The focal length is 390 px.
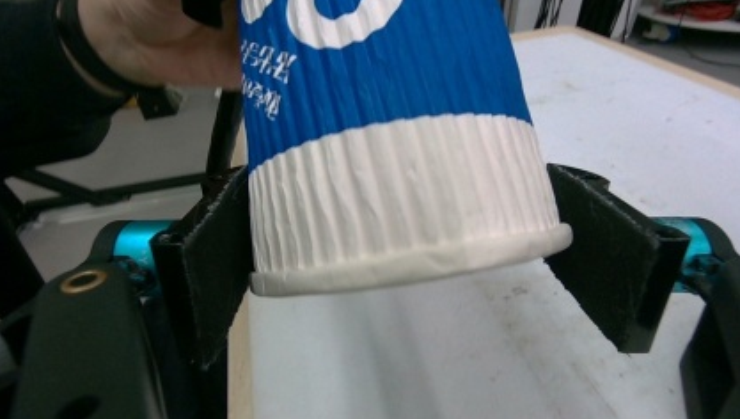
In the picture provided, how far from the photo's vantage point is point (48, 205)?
1.375 meters

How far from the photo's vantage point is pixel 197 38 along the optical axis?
0.654 ft

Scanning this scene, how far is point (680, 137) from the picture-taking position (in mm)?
353

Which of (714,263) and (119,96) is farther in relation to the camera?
(119,96)

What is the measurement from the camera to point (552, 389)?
18.9cm

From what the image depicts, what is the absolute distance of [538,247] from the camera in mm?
72

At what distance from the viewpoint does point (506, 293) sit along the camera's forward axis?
0.235 metres

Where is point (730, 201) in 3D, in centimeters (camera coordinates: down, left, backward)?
(-0.6, -26.5, -28.2)

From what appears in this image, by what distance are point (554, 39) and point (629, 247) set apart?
0.611m

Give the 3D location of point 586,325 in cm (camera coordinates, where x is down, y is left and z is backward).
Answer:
(6.5, -12.1, -21.4)

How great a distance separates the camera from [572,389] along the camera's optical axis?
0.189m

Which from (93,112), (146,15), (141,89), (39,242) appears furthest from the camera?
(39,242)

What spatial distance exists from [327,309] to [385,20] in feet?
0.635

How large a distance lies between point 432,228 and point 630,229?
0.042m

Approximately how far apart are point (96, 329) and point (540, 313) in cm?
22.1

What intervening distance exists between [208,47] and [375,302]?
0.565 ft

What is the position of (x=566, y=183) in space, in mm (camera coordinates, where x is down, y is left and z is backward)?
(-6, -49, -95)

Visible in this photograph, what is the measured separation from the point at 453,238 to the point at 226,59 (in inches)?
7.53

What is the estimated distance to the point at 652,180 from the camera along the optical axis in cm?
30.8

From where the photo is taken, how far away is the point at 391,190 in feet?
0.219

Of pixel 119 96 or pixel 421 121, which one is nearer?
pixel 421 121

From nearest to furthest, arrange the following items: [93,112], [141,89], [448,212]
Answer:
[448,212] < [141,89] < [93,112]

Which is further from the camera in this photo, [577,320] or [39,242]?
[39,242]
